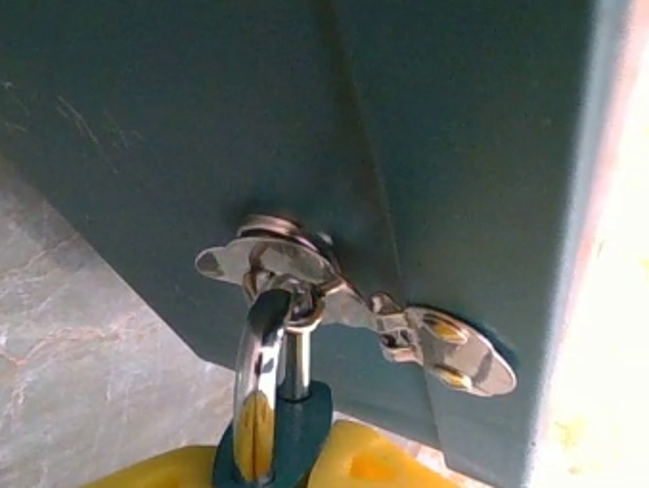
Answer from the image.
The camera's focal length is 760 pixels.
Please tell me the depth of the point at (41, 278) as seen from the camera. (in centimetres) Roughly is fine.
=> 15 cm
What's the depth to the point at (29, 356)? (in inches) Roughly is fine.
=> 6 in
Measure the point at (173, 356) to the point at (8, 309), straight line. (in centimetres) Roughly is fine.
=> 7 cm
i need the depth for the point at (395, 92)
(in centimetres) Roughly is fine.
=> 5 cm
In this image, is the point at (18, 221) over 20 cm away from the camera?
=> no
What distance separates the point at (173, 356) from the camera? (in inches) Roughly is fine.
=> 8 in
